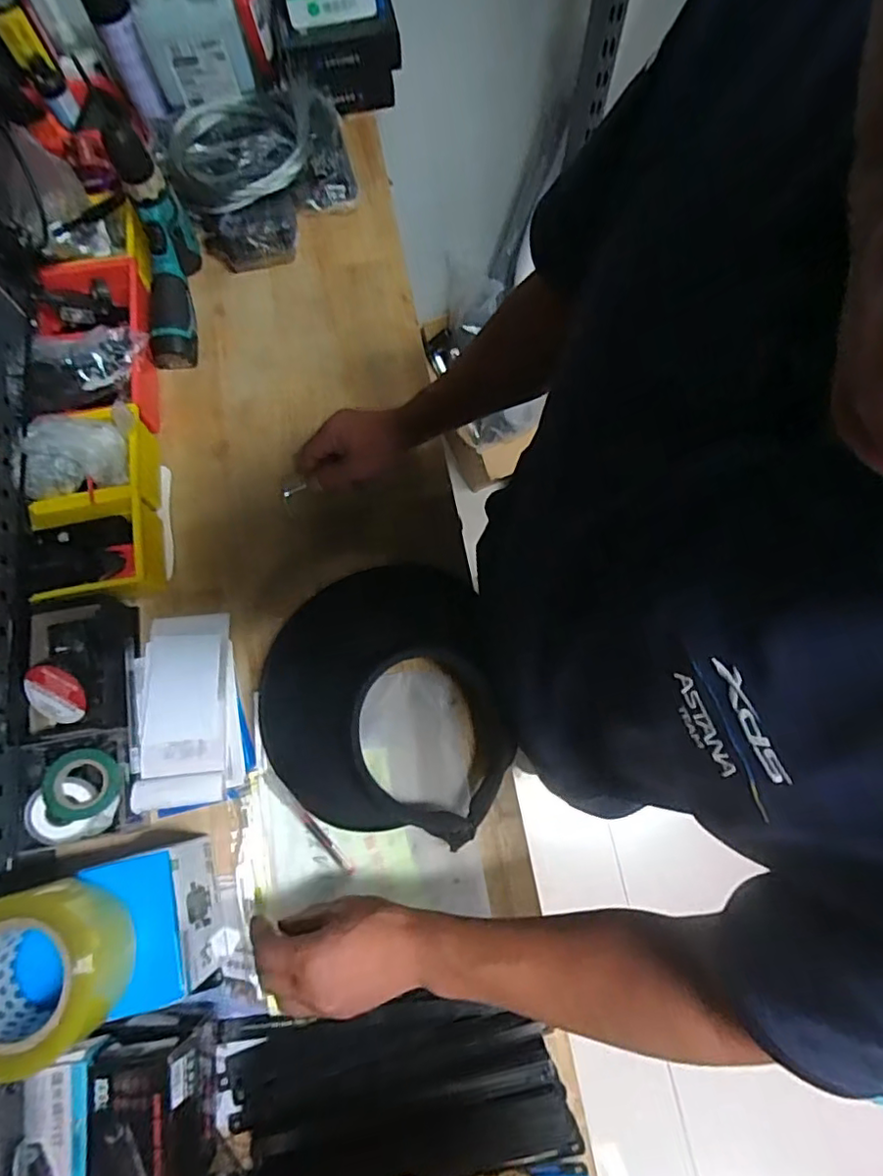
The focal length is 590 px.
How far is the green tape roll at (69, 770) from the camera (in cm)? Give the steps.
Endpoints: (41, 786), (124, 786)
Actual size ~ 7.9 cm
Size in pixels = 124 - 41 = 83 px
Depth = focal length * actual size / size in pixels = 590 * 7.9 / 83 = 56.2 cm
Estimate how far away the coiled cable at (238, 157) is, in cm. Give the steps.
Endpoints: (167, 171), (310, 136)
Actual size ~ 19.0 cm
Size in pixels = sqrt((310 - 167)**2 + (171 - 136)**2) = 147 px
Depth = focal length * actual size / size in pixels = 590 * 19.0 / 147 = 76.3 cm
